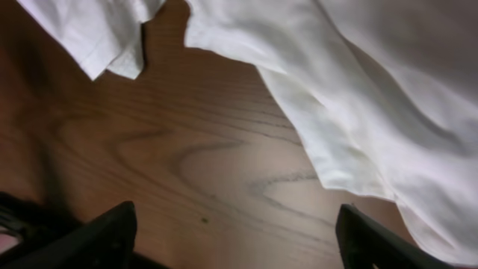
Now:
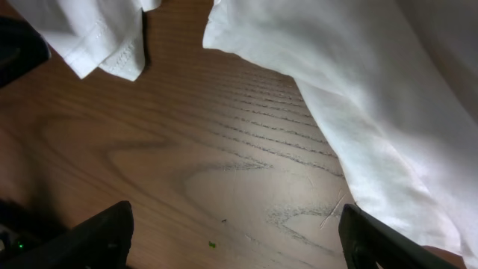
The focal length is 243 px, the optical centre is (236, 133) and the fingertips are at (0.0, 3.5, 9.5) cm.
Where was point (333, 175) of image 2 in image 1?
[294, 145]
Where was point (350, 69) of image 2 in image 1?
[291, 55]
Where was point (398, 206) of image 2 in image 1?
[341, 161]
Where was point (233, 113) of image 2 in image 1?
[215, 100]
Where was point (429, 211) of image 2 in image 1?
[367, 165]
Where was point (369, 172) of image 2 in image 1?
[317, 135]
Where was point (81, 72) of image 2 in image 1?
[93, 74]
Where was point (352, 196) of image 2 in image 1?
[308, 158]
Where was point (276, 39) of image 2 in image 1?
[237, 37]
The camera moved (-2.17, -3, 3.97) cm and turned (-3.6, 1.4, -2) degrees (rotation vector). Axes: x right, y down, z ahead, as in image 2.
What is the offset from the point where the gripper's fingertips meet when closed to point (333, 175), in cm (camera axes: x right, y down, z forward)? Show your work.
Same point in image 1: (294, 145)
Lens distortion: small
With the camera's turn undone = (294, 145) rotated by (3.6, -1.4, 2) degrees = (287, 132)
Parallax in x = 287 - 333 = -46 px
Pixels from centre = 287 - 236 = 51 px
Depth = (focal length · move right - pixels from centre · move ahead) / parallax = (243 · (-2.17) - 51 · 3.97) / (-46) = (-527.31 - 202.47) / (-46) = -729.78 / (-46) = 15.9 cm
Right of the camera = (x - centre x) · depth / focal length = (333 - 236) · 15.9 / 243 = 6.3 cm
Down from the camera = (y - centre y) · depth / focal length = (175 - 133) · 15.9 / 243 = 2.7 cm
From the fingertips = (right, down, depth) - fingertips = (6.3, 2.7, 15.9) - (0.0, 3.5, 9.5) = (6.3, -0.8, 6.4) cm
Between the fingers? no
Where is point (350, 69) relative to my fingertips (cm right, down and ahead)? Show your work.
Same point in image 1: (291, 55)
Lens distortion: small
With the camera's turn undone = (291, 55) rotated by (3.6, -1.4, 2) degrees = (289, 40)
Parallax in x = 289 - 350 = -61 px
Pixels from centre = 289 - 236 = 53 px
Depth = (focal length · move right - pixels from centre · move ahead) / parallax = (243 · (-2.17) - 53 · 3.97) / (-61) = (-527.31 - 210.41) / (-61) = -737.72 / (-61) = 12.1 cm
Right of the camera = (x - centre x) · depth / focal length = (350 - 236) · 12.1 / 243 = 5.7 cm
Down from the camera = (y - centre y) · depth / focal length = (69 - 133) · 12.1 / 243 = -3.2 cm
From the fingertips = (right, down, depth) - fingertips = (5.7, -3.2, 12.1) - (0.0, 3.5, 9.5) = (5.7, -6.7, 2.6) cm
Between the fingers? no
